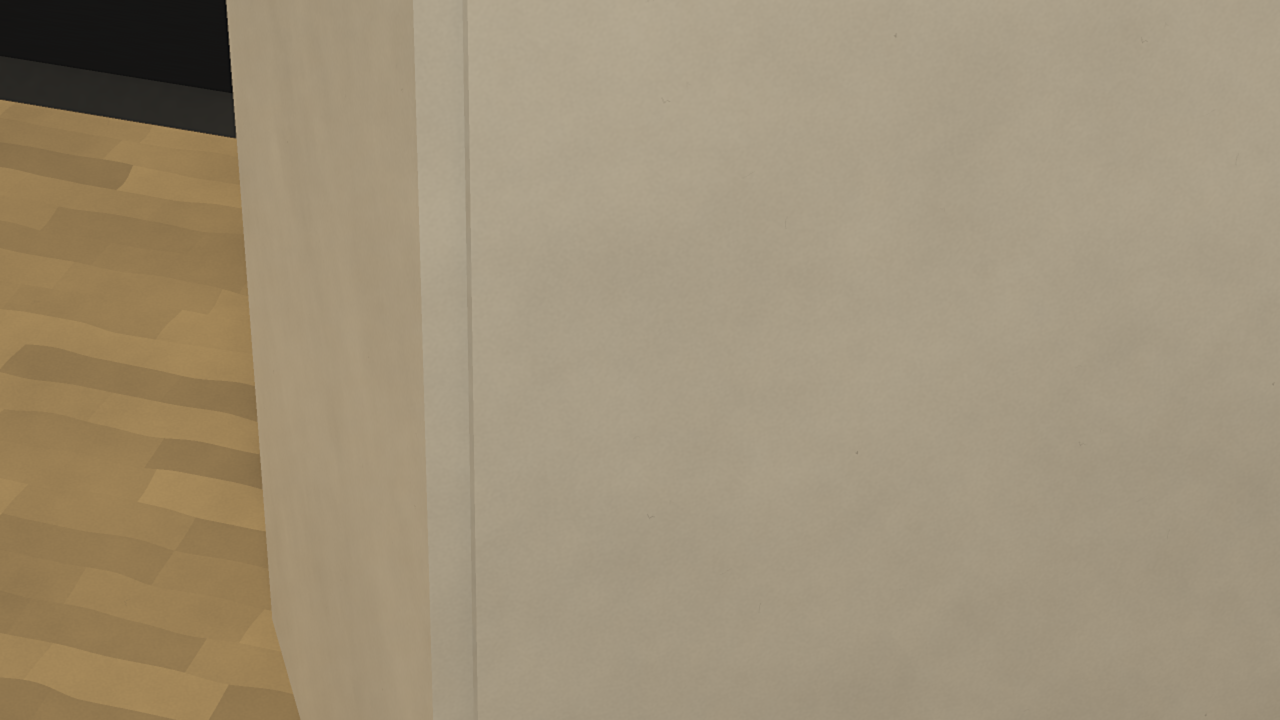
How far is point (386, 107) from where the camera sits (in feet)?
1.454

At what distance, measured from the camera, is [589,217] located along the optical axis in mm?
434

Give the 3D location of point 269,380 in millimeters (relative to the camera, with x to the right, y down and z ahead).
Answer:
(-99, 5, 677)

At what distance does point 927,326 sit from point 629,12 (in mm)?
93

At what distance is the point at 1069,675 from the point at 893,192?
13.6 centimetres

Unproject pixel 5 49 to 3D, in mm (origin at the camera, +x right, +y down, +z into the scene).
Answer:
(-727, -356, 2916)

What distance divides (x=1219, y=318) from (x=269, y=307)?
26.3 cm

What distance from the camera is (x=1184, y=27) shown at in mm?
449

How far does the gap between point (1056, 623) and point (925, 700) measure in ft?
0.103

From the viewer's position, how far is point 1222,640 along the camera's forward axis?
543 millimetres

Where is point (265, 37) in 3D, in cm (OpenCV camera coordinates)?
(-8.6, -7.4, 58.3)

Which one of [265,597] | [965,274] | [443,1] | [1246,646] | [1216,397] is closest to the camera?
[443,1]

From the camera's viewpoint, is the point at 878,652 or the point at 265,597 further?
the point at 265,597

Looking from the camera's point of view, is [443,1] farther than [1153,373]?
No

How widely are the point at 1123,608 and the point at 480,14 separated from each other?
205 mm

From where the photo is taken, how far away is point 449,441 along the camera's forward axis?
45.7 cm

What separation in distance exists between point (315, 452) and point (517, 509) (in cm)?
15.1

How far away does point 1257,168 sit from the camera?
472 millimetres

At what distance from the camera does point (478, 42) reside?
409mm

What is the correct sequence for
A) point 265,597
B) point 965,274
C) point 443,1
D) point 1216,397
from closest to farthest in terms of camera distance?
point 443,1 < point 965,274 < point 1216,397 < point 265,597

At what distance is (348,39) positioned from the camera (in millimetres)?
471

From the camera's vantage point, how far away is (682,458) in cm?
47.0
